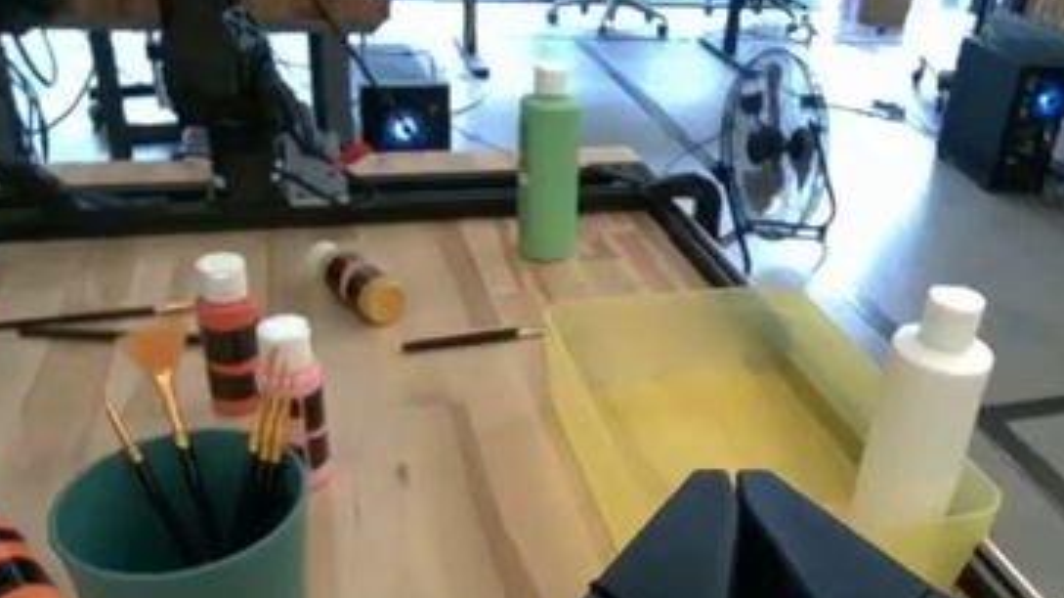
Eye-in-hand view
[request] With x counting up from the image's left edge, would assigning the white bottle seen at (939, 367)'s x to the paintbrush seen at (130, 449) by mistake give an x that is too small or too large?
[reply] Too large.
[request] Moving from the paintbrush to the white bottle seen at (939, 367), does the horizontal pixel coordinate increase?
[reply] Yes.
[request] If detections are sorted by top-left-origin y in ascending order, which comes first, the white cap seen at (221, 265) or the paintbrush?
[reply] The white cap.
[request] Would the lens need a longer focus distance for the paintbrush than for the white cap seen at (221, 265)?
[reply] No.
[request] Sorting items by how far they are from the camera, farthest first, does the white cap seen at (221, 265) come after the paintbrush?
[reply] No.
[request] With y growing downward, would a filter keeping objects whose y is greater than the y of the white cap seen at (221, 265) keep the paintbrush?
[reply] Yes.
